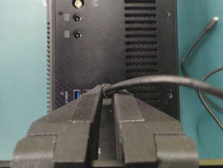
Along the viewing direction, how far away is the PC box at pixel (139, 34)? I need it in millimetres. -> 196 millimetres.
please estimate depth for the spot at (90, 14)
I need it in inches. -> 7.5 inches.
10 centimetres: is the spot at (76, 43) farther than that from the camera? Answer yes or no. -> Yes.
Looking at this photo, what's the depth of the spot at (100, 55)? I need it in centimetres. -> 19.2 centimetres.
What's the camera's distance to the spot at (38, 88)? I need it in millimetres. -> 350 millimetres.
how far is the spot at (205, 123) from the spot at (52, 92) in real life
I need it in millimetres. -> 282 millimetres.
